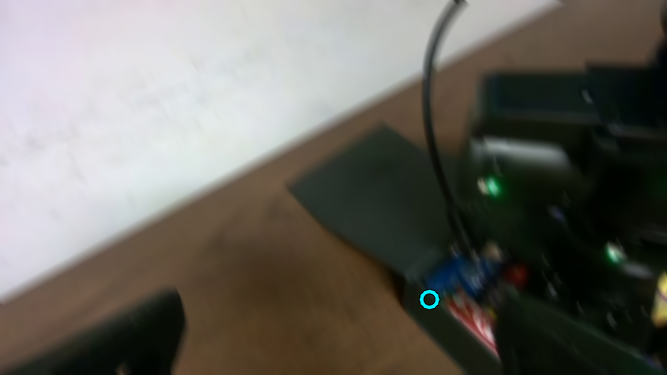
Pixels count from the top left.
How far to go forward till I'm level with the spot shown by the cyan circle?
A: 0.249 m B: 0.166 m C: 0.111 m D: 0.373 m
B
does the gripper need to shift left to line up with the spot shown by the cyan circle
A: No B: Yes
A
